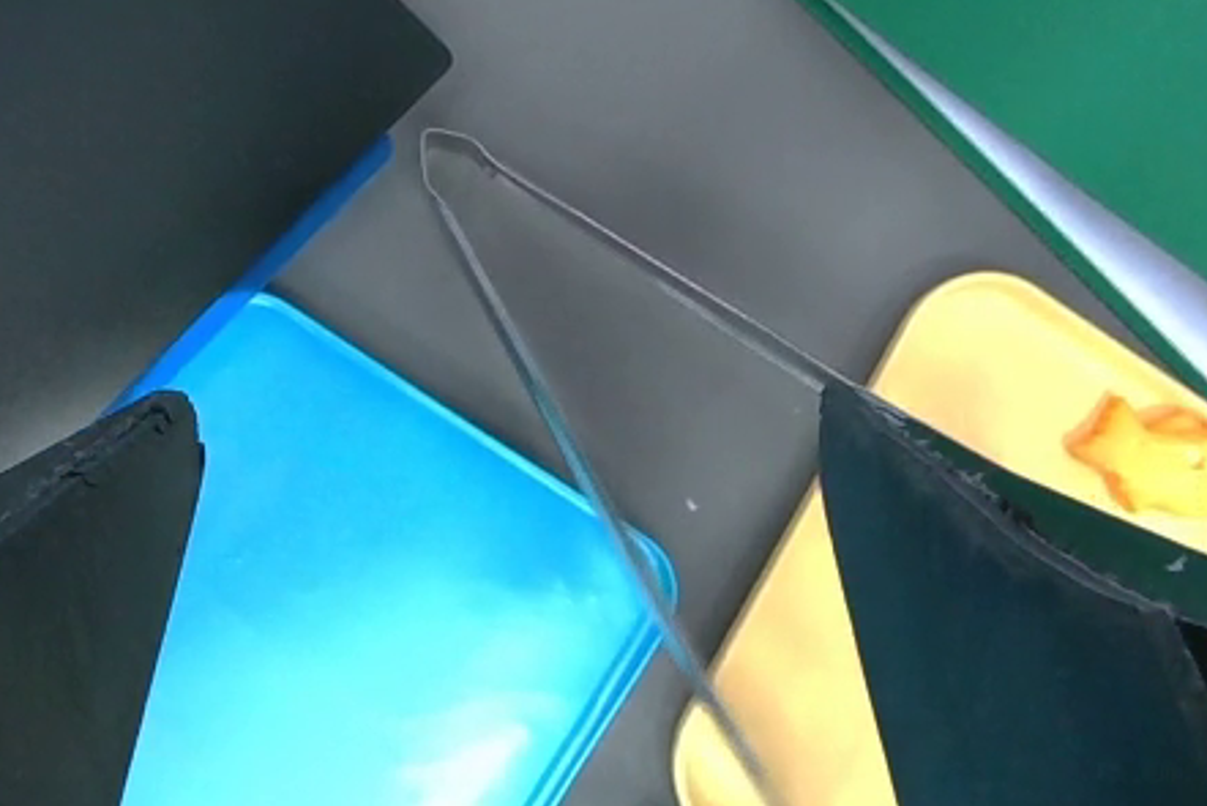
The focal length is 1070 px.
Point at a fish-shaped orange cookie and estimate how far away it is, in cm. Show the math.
Location: (1167, 460)
Edge pixels: (1150, 509), (1170, 404)
Apparent size = √((1170 - 1150)² + (509 - 404)²) = 107 px
True size ≈ 3.9 cm
Distance = focal length · true size / apparent size = 1070 · 3.9 / 107 = 39.0 cm
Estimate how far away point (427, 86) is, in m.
0.342
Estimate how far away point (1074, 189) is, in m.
0.383
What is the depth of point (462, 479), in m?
0.351
